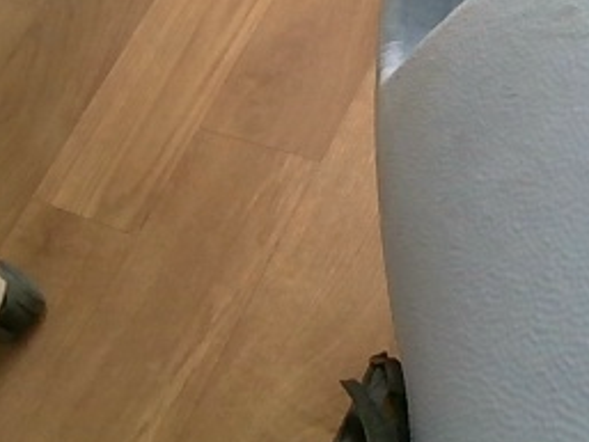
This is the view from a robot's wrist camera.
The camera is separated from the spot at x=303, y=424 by 60 cm.
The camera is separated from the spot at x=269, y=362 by 62 cm.
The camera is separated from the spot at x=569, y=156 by 7 cm.
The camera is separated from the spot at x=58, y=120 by 79 cm.
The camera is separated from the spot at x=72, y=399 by 66 cm.
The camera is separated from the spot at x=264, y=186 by 70 cm.
